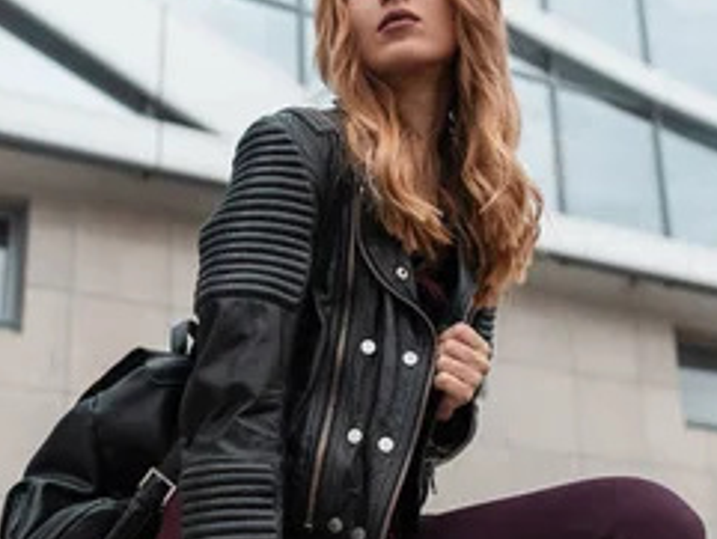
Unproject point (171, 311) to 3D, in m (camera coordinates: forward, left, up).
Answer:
(6.86, 1.21, -0.27)

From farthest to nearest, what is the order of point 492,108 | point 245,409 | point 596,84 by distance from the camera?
1. point 596,84
2. point 492,108
3. point 245,409

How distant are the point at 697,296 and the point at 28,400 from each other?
525cm

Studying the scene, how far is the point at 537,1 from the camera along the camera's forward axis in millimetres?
9226

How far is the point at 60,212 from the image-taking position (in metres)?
6.81

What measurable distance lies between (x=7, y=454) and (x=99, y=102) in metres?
2.31

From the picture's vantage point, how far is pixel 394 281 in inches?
50.6

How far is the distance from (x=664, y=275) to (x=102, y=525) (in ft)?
24.9

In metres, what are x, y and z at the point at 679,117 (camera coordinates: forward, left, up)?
(9.50, -2.77, 1.29)

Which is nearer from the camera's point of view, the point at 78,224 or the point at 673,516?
the point at 673,516

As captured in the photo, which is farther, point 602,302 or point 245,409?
point 602,302

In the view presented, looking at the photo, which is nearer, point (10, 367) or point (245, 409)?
point (245, 409)

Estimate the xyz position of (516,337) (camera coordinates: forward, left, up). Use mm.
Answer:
(7954, -1166, -517)

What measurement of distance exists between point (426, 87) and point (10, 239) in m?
5.81

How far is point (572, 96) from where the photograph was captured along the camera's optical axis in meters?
9.01

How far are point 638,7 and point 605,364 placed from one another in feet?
11.5

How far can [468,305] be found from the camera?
142cm

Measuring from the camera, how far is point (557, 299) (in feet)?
27.2

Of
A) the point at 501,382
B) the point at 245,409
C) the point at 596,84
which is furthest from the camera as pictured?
the point at 596,84

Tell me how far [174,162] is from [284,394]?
5.81 meters

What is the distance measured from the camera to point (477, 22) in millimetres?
1497

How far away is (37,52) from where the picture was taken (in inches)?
271

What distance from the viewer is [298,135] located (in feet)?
4.30
